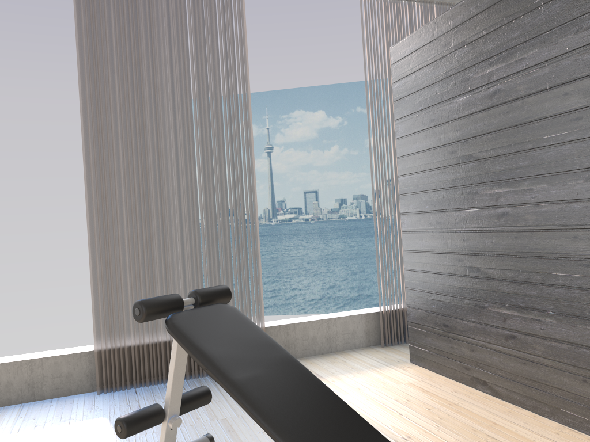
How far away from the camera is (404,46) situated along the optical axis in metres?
3.31

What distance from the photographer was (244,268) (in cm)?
354

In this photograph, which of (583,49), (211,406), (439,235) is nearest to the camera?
(583,49)

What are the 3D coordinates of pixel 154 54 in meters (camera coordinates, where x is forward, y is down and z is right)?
(3.36, -1.09, -0.93)

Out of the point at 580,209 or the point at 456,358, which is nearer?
the point at 580,209

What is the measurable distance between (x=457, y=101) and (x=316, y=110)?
3073cm

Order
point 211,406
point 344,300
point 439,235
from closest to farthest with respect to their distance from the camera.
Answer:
point 211,406 → point 439,235 → point 344,300

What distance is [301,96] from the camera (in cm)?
3307

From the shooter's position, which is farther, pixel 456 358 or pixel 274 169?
pixel 274 169

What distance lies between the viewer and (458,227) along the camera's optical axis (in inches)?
115

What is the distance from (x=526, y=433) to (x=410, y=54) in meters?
2.26

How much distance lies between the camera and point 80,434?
8.41 ft

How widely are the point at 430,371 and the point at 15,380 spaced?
255 cm

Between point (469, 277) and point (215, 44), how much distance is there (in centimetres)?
225

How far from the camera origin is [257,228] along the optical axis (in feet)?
11.8

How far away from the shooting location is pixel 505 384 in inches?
104

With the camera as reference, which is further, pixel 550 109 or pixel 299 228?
pixel 299 228

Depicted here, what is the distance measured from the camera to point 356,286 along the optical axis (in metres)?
32.5

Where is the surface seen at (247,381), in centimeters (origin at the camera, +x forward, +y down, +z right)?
(164, 52, -15)

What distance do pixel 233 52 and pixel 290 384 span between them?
2549 mm

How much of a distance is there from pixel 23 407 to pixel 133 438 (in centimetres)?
100

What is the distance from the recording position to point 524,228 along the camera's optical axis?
246 cm

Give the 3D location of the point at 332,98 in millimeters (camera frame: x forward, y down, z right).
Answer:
(32737, -7844, 2418)
